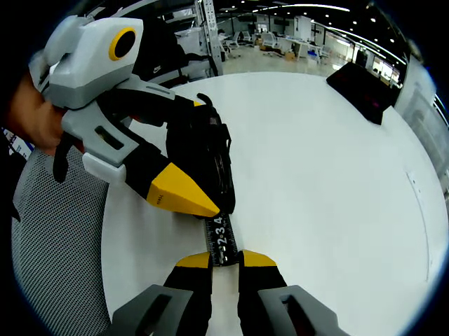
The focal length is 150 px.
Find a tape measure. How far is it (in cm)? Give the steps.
Pixel: (222, 246)
Opposite edges: (207, 243), (234, 236)
Apparent size = sqrt((234 - 207)^2 + (243 - 236)^2) = 28 px
Physical size: about 2.2 cm
Distance = focal length * physical size / apparent size = 150 * 2.2 / 28 = 11.8 cm
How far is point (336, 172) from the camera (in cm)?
15.9
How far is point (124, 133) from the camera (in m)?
0.09
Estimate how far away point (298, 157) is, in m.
0.18
